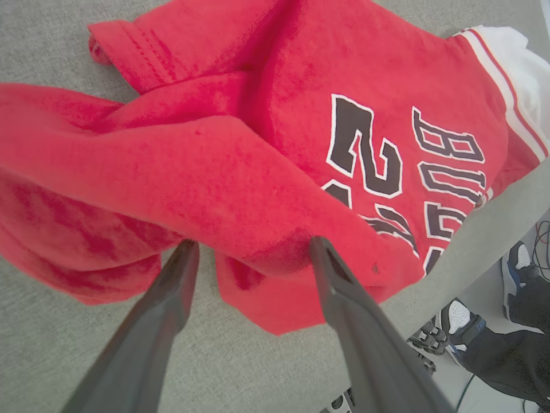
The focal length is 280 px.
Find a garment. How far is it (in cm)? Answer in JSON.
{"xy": [305, 105], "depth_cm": 14.7}
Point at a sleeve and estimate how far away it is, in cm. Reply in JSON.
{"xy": [198, 38], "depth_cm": 12.5}
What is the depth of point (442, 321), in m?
0.73
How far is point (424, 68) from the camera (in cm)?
21.2
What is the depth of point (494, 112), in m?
0.24
